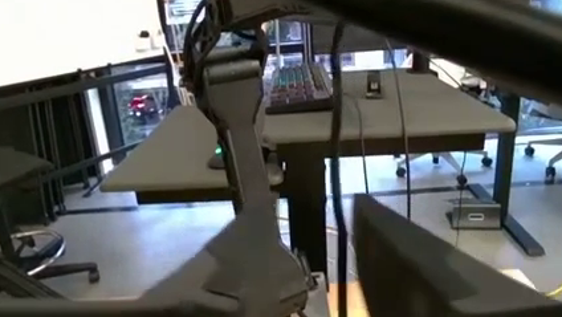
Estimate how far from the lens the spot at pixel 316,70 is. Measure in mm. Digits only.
1147
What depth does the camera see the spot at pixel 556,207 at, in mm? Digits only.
2378
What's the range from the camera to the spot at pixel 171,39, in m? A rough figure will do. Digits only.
2.92
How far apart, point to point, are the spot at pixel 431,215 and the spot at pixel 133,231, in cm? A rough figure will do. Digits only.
168
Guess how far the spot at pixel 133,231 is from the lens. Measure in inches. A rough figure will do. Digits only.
96
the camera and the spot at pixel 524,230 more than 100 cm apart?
yes
